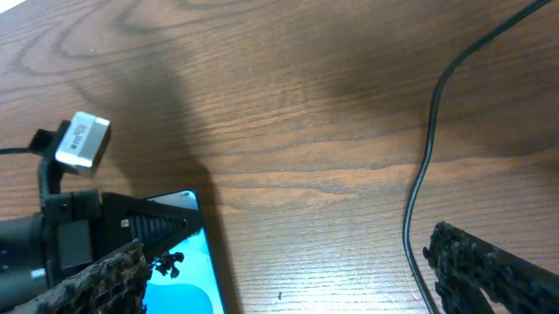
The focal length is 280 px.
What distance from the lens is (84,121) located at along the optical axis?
0.212 metres

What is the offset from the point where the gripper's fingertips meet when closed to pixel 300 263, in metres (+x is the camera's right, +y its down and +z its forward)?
(0.021, 0.059, 0.150)

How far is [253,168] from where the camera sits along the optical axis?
27.0 centimetres

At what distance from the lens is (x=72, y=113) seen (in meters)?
0.360

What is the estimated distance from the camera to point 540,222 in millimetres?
195

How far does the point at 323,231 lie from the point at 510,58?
0.196 meters

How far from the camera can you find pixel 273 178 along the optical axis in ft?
0.859

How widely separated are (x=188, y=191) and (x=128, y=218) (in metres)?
0.065

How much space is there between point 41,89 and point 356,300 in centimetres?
46.9

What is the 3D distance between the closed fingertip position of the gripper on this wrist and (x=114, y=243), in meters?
0.153

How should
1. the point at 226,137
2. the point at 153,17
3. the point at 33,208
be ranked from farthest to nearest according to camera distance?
the point at 33,208 > the point at 153,17 > the point at 226,137

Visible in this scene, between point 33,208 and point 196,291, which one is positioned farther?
point 33,208

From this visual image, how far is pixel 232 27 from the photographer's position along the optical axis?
0.972ft

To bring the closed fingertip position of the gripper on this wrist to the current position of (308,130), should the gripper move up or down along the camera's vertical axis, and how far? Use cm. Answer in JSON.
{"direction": "up", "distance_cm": 5.8}

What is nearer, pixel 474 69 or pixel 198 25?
pixel 474 69

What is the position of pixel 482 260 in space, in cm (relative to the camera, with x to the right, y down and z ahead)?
(5.2, 2.6, 7.1)

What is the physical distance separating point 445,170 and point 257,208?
16.0cm

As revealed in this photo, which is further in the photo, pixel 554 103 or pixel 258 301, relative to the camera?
pixel 258 301

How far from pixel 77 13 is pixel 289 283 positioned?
0.435 metres

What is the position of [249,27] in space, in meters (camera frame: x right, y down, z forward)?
(-0.028, -0.132, 0.290)

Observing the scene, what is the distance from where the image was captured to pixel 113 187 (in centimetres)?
32.4

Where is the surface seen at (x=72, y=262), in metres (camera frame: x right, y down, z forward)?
(-0.122, 0.064, 0.168)

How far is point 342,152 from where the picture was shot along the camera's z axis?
24.4 centimetres

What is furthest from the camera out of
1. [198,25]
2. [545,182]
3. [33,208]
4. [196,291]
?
[33,208]

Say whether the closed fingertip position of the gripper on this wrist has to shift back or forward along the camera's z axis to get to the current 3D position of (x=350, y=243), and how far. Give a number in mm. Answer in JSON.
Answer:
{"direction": "forward", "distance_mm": 138}

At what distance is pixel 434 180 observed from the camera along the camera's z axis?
0.219 meters

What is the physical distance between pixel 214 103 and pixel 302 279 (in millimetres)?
189
